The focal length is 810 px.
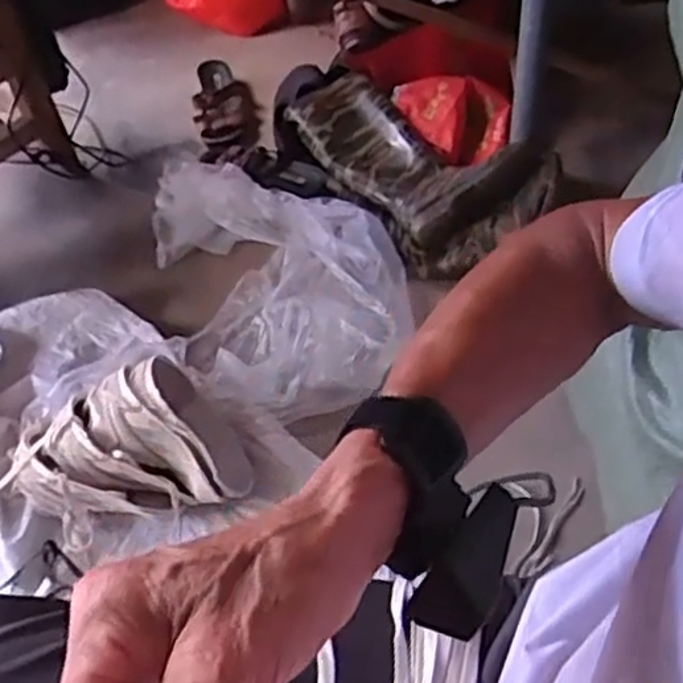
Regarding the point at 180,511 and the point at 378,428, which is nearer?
the point at 378,428

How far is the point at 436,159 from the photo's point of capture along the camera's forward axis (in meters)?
1.372

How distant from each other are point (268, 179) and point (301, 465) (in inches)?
21.57

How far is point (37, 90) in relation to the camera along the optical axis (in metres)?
1.427

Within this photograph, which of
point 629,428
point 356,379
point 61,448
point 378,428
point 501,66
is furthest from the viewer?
point 501,66

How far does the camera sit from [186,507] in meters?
1.072

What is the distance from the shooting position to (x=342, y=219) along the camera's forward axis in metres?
1.326

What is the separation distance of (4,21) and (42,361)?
550 mm

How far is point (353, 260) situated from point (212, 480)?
1.298 ft

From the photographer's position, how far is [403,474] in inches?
12.50

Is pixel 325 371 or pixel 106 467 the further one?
pixel 325 371

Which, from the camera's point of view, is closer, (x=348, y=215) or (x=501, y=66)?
(x=348, y=215)

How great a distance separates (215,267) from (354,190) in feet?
0.884

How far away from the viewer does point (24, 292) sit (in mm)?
1463

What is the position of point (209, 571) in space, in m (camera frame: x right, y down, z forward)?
(-0.043, 0.076, 0.278)

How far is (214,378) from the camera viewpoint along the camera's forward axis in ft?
3.859

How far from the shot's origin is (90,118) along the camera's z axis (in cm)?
161.8

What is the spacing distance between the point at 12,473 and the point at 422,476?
0.873m

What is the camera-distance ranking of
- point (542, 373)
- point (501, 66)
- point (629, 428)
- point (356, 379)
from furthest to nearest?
1. point (501, 66)
2. point (356, 379)
3. point (629, 428)
4. point (542, 373)

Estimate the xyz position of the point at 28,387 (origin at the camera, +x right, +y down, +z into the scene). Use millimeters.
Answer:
(-449, 65, 1222)

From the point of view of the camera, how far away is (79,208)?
1.448m

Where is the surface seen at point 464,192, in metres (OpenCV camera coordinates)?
(0.195, -0.237, 1.273)

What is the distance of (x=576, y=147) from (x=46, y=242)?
3.116 ft
